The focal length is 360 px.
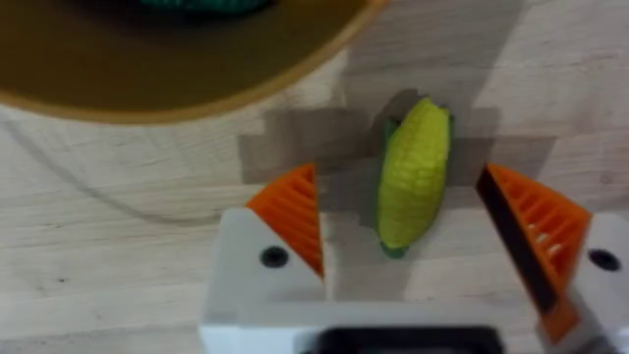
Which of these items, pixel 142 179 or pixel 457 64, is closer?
pixel 457 64

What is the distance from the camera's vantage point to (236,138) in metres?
0.188

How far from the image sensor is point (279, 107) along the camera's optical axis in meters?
0.181

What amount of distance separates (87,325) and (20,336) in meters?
0.052

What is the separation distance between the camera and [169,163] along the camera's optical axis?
194mm

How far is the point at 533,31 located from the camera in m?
0.167

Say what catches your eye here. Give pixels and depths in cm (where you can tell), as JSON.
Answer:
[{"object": "round orange-yellow bucket", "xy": [178, 59]}, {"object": "small oblong yellow-green toy vegetable", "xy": [413, 175], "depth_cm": 16.9}]

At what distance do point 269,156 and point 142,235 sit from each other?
0.094 meters

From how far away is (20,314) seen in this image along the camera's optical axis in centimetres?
24.4

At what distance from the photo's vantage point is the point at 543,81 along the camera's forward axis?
178 millimetres

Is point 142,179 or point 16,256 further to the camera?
point 16,256

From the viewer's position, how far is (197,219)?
21.2 centimetres

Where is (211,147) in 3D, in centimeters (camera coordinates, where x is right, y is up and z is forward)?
(-5.3, 1.8, 19.0)

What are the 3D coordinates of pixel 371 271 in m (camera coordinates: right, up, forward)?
(0.039, -0.060, 0.237)

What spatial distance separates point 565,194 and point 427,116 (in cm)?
11.4

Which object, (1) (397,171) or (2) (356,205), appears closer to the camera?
(1) (397,171)

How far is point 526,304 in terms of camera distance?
24.9 centimetres

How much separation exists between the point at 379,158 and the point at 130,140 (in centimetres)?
13.3
